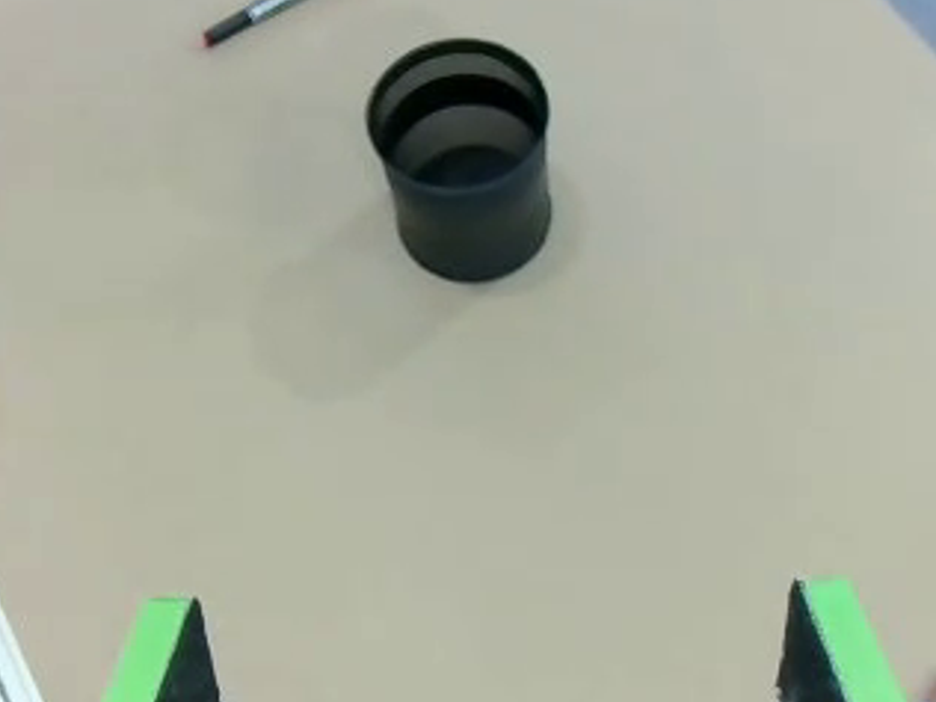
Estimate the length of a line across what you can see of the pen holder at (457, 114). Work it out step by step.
Physical size: about 11.9 cm
Edge pixels: (455, 39), (462, 279)
Size in the image = sqrt((462 - 455)^2 + (279 - 39)^2) = 240 px
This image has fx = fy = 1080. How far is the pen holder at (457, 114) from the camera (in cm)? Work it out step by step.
Distance from the camera = focal length * physical size / size in the image = 1080 * 11.9 / 240 = 53.5 cm
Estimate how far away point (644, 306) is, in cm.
53.9
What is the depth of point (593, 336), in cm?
53.5
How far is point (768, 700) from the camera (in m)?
0.460
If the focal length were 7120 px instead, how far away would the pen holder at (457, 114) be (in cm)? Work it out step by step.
Distance from the camera = focal length * physical size / size in the image = 7120 * 11.9 / 240 = 353.0 cm
